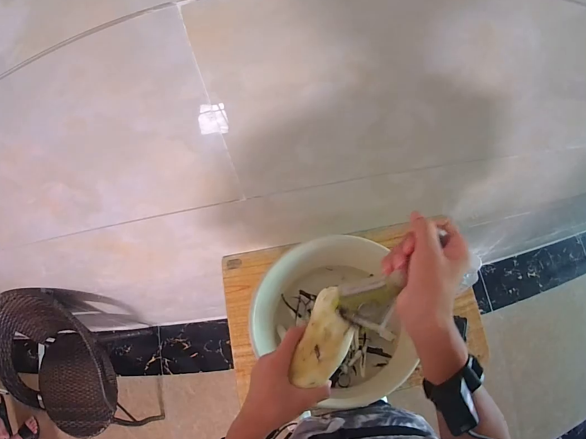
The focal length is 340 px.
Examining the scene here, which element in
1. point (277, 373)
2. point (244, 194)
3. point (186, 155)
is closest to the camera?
point (277, 373)

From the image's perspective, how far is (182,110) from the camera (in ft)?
1.354

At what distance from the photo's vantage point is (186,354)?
1.516 meters

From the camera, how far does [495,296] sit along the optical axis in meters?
1.530

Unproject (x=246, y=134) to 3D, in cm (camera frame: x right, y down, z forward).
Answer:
(-6.6, -12.2, 48.0)

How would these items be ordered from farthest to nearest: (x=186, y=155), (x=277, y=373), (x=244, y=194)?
(x=244, y=194), (x=186, y=155), (x=277, y=373)

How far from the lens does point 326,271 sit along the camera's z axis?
30.46 inches

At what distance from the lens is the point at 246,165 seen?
548 mm

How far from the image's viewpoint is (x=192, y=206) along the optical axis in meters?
0.617

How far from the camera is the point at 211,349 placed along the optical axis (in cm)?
151.6

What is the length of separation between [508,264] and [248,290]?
1.529 m

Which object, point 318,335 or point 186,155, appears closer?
point 318,335

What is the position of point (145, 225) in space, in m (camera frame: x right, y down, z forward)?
(-0.296, 0.012, 0.643)

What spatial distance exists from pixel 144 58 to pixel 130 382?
1.614 metres

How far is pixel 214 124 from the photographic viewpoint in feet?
1.471

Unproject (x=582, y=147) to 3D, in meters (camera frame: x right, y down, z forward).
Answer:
(0.762, -0.190, 0.654)

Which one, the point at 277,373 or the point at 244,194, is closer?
the point at 277,373

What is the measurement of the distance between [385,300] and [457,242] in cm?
10.6

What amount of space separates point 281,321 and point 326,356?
0.395 metres

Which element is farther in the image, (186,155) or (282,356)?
(186,155)

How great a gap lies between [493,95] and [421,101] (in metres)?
0.135

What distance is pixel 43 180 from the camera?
478 millimetres

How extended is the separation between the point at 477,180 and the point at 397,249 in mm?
522
